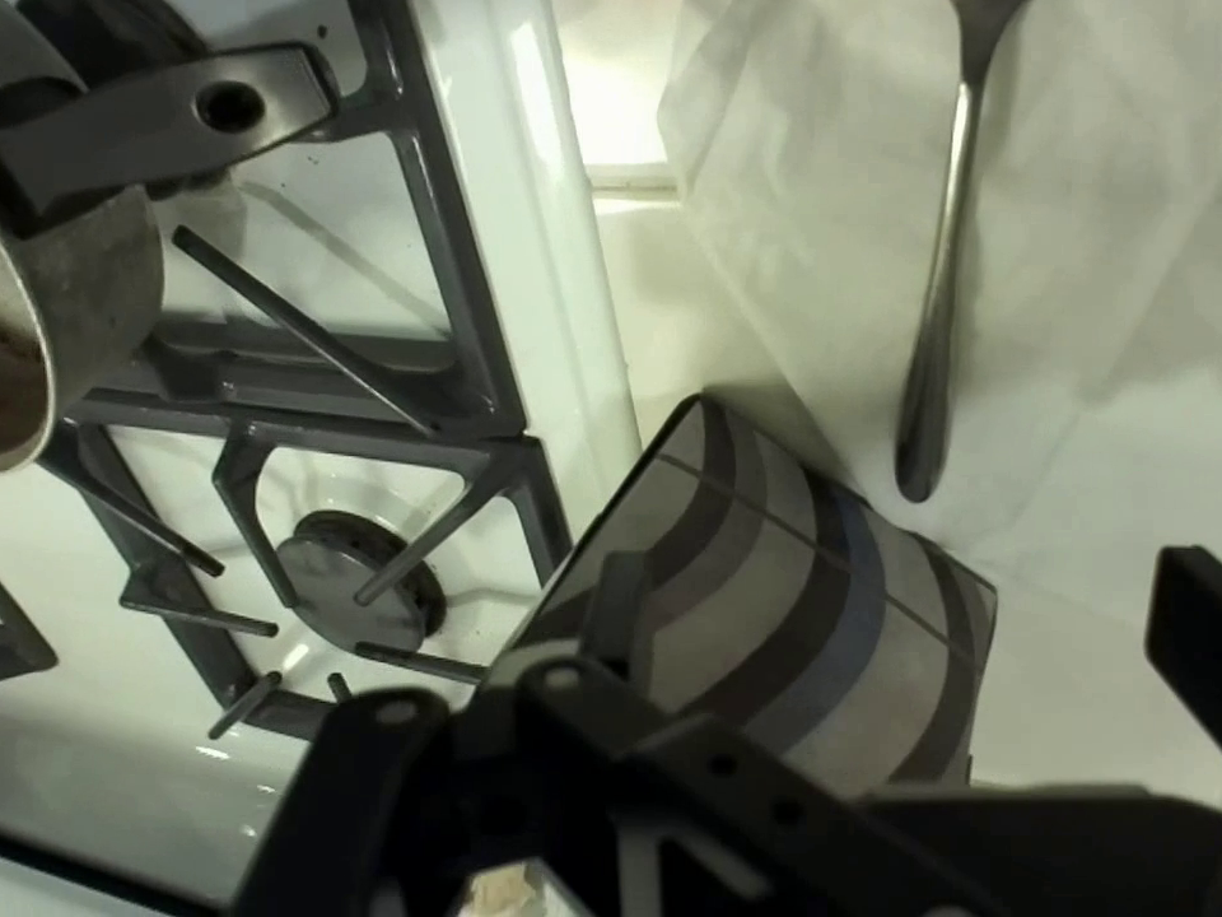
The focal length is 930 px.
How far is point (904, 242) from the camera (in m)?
0.23
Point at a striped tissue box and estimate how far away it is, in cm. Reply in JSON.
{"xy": [791, 610], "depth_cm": 24.2}
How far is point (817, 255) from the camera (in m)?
0.24
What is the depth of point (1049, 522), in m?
0.27
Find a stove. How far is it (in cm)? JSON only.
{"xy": [530, 191], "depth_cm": 27.1}
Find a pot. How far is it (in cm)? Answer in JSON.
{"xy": [103, 287], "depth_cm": 27.5}
